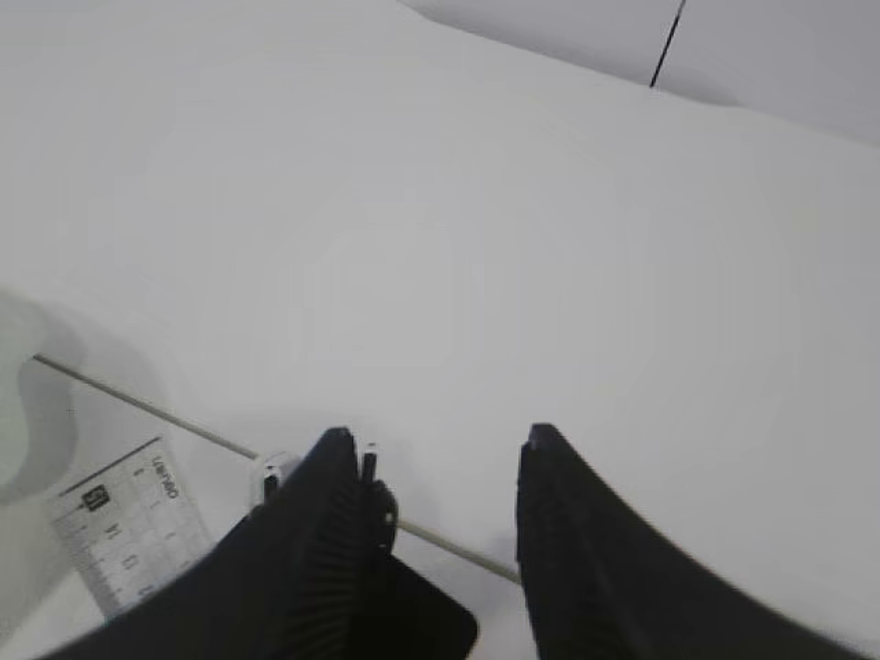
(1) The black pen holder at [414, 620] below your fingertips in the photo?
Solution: yes
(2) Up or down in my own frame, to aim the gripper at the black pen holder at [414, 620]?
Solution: down
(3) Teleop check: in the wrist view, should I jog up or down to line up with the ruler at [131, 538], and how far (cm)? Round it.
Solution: down 5 cm
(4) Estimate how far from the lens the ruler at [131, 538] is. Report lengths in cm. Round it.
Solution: 17 cm
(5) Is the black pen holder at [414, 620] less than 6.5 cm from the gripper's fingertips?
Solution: no
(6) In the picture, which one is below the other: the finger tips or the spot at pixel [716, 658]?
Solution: the spot at pixel [716, 658]
